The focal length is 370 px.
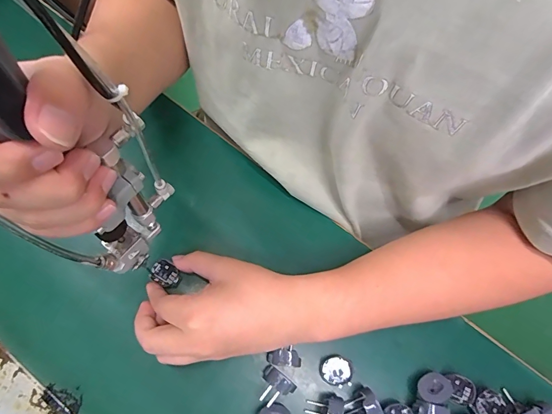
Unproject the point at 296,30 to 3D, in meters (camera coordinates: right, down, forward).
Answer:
(0.013, -0.115, 0.253)

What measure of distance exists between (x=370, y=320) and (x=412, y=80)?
184mm

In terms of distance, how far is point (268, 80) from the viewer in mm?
293

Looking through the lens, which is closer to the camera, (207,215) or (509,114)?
(509,114)

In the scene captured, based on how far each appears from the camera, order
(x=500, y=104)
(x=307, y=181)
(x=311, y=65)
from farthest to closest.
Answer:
1. (x=307, y=181)
2. (x=311, y=65)
3. (x=500, y=104)

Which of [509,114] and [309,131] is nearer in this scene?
[509,114]

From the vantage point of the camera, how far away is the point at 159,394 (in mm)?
326

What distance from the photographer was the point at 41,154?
0.523 ft

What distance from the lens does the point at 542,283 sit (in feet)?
1.05

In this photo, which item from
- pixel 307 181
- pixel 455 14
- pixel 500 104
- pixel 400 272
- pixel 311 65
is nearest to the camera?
pixel 455 14

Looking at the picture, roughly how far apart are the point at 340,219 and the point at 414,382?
16.8cm

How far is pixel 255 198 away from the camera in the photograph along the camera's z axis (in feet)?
1.29

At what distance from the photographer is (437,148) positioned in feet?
0.85

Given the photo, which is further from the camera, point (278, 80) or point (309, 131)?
point (309, 131)

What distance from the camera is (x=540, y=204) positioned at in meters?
0.29

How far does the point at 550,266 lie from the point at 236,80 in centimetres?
29.9

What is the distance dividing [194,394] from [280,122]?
0.858 ft

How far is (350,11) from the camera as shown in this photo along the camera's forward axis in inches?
8.87

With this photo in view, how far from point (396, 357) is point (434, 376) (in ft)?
0.11

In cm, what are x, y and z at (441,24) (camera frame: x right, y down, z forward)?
(8.3, -9.2, 20.2)

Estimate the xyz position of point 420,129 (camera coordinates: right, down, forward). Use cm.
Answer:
(9.4, -5.0, 25.3)

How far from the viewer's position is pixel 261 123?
1.101ft

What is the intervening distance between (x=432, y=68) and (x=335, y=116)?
0.09m
